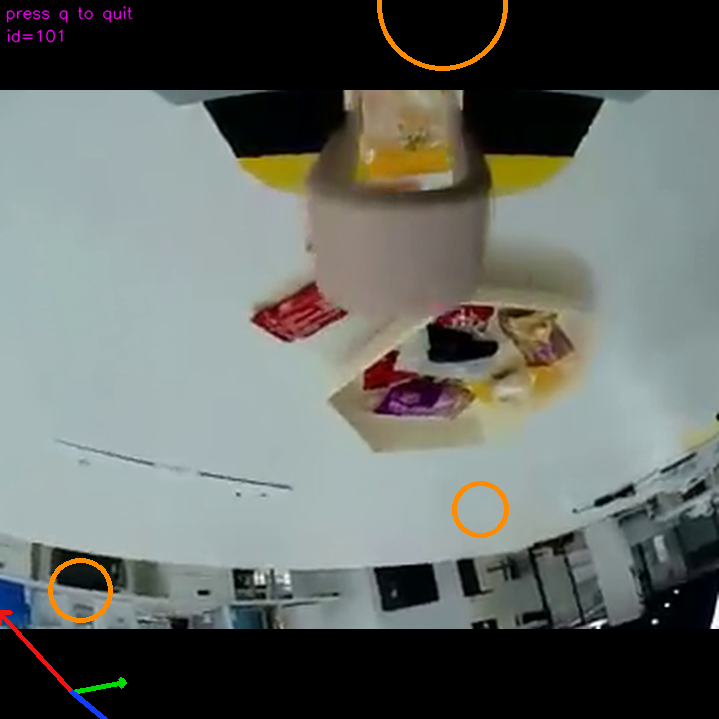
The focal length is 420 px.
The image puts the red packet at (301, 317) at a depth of 25.0 centimetres.
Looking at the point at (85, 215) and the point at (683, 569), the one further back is the point at (683, 569).
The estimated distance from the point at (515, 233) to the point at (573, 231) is 4.1 centimetres.
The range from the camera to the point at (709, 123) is 15.7 centimetres.
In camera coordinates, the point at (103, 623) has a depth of 156.6 centimetres.
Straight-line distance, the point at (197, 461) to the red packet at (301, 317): 25.7 centimetres.
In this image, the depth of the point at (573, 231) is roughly 23.1 centimetres.
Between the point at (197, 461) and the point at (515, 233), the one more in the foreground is the point at (515, 233).
